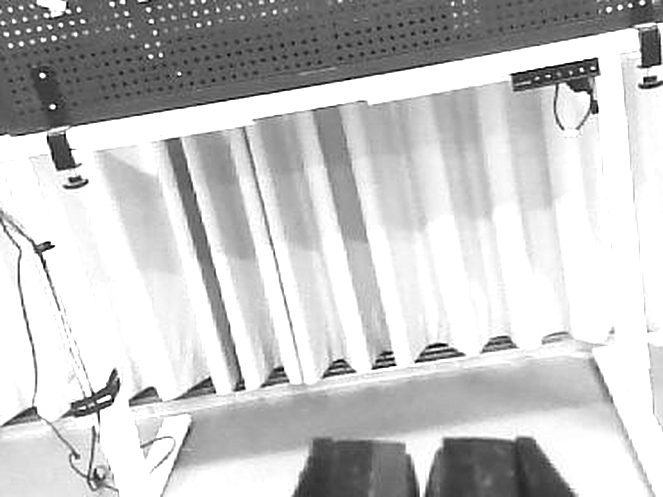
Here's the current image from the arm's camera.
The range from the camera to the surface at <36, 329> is 2.29 m.
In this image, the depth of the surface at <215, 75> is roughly 1.33 m.
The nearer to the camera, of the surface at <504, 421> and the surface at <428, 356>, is the surface at <504, 421>.
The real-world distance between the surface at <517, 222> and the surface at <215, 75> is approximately 0.98 m.
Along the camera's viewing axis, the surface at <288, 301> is 2.17 m out.
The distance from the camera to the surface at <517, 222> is 2.07 m.
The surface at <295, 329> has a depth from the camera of 2.19 m.
